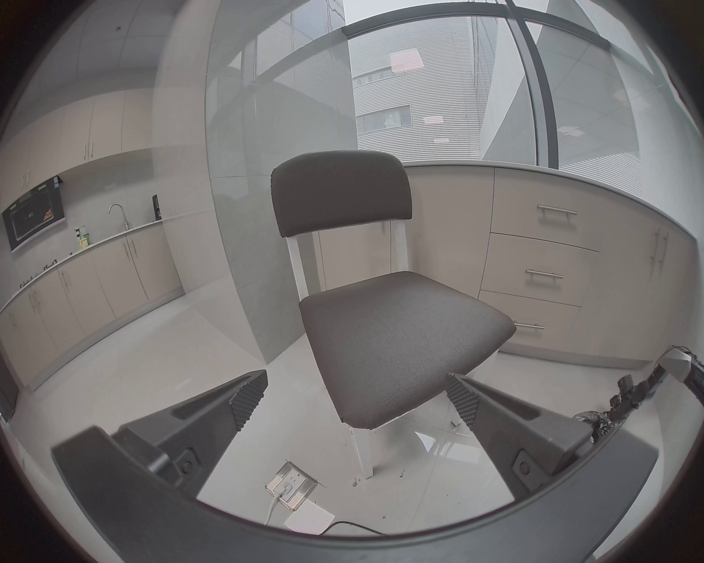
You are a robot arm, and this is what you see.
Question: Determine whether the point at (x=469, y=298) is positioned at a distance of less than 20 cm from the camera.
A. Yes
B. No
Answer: B. No

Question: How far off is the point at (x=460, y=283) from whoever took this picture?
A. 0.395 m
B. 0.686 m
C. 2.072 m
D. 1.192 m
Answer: B. 0.686 m

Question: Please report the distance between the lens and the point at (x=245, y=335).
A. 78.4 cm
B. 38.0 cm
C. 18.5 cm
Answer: A. 78.4 cm

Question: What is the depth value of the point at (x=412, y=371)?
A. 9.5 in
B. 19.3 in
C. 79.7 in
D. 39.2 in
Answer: A. 9.5 in

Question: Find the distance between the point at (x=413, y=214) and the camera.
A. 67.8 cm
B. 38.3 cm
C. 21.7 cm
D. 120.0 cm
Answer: A. 67.8 cm

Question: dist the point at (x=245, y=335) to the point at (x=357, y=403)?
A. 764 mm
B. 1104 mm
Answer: A. 764 mm

